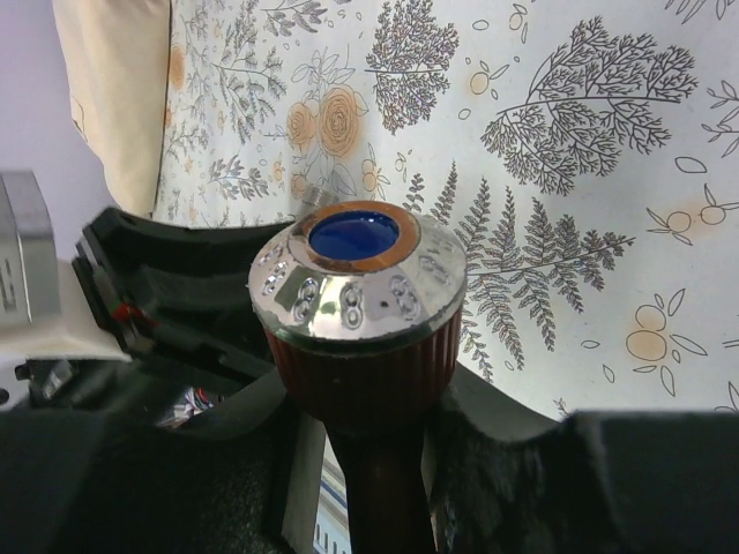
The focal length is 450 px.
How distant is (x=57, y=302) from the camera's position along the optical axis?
0.495 ft

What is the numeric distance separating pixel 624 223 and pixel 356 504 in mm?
126

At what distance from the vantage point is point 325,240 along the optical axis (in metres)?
0.085

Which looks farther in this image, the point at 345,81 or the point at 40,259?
the point at 345,81

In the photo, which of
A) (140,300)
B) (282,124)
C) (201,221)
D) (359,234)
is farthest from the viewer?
(201,221)

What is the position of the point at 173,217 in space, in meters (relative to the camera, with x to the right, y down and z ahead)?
(-0.218, -0.071, 0.492)

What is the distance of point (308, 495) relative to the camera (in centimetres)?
11.3

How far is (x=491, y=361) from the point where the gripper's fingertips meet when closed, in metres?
0.080

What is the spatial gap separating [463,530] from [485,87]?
16.8 centimetres

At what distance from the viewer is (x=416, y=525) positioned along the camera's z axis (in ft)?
0.329

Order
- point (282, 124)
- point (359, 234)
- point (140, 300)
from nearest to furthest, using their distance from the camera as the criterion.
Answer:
point (359, 234) < point (140, 300) < point (282, 124)

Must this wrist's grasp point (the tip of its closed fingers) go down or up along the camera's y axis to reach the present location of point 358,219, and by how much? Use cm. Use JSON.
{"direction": "up", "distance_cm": 3.1}

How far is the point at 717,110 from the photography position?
0.430 ft

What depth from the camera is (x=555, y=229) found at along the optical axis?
0.174m

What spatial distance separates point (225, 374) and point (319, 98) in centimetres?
16.9

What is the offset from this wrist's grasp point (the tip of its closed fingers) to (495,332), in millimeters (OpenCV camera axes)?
(55, 4, 52)

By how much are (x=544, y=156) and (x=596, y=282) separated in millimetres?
51

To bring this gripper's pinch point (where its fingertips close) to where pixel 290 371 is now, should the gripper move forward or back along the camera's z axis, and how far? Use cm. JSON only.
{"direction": "back", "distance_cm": 6.8}

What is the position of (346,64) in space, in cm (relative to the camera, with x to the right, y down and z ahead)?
(-1.5, -12.0, 24.8)

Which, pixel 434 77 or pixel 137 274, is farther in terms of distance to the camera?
pixel 434 77

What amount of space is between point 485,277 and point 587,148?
6.7cm

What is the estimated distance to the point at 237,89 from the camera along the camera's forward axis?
0.344 metres

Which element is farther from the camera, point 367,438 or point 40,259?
point 40,259

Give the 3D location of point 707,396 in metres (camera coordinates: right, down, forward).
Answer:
(0.108, 0.037, 0.144)

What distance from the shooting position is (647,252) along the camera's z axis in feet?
0.495

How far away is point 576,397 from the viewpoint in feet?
0.582

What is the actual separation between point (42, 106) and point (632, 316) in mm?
744
